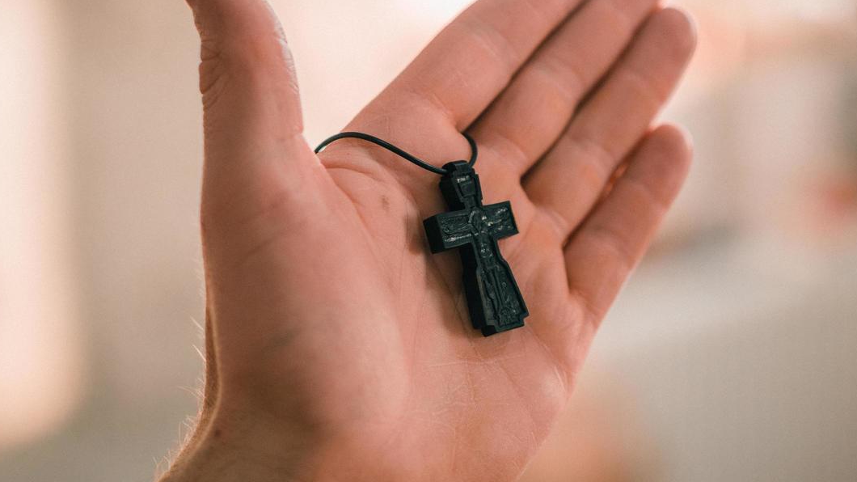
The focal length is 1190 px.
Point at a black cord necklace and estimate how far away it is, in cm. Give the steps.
Pixel: (467, 237)
Edges: (360, 131), (521, 326)
Apparent size = √((521 − 360)² + (326 − 131)²) = 253 px
Real size ≈ 6.4 cm
Distance = focal length × real size ÷ apparent size = 1190 × 6.4 ÷ 253 = 30.1 cm
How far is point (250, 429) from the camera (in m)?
0.275
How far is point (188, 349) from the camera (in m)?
0.417
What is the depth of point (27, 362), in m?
0.379
